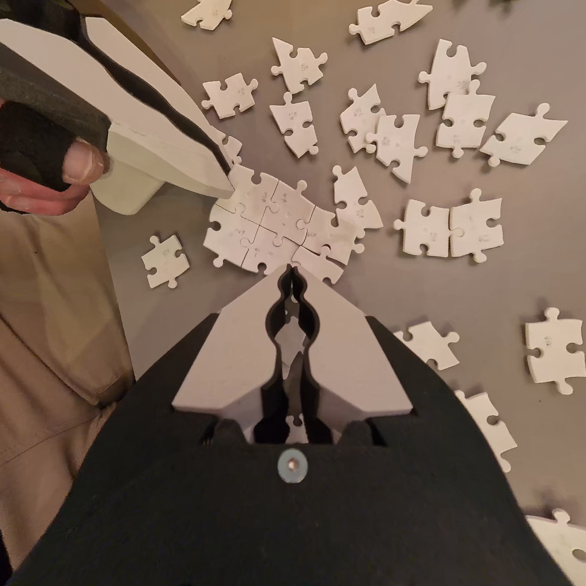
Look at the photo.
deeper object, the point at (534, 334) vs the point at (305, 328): The point at (534, 334)
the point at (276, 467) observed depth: 5.0 centimetres
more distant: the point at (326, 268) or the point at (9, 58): The point at (326, 268)
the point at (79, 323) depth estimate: 24.3 centimetres
